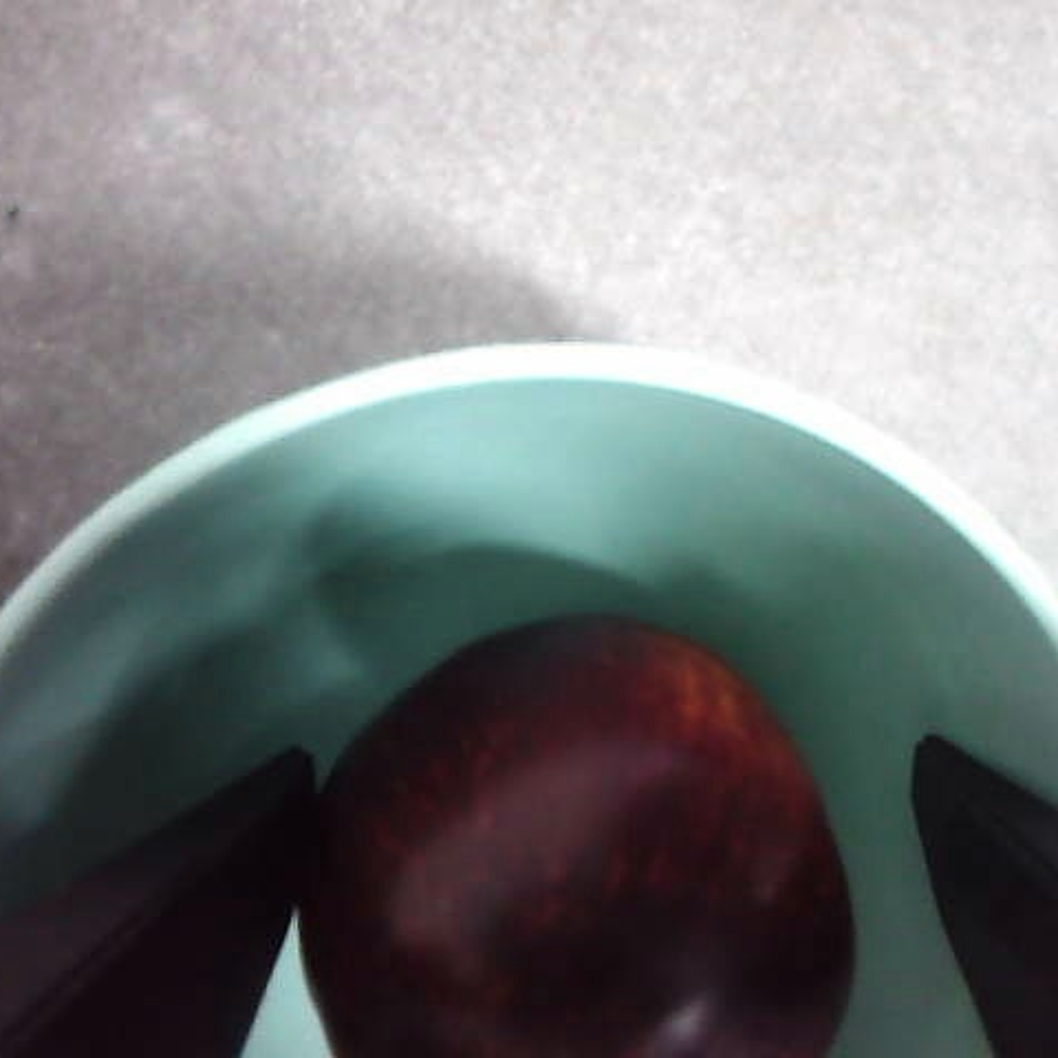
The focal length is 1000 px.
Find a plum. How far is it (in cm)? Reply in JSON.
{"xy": [583, 849], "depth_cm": 9.4}
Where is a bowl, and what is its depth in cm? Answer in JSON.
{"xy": [558, 455], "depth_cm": 12.3}
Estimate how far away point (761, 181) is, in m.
0.159
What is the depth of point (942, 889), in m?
0.113
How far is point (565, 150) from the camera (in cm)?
15.3
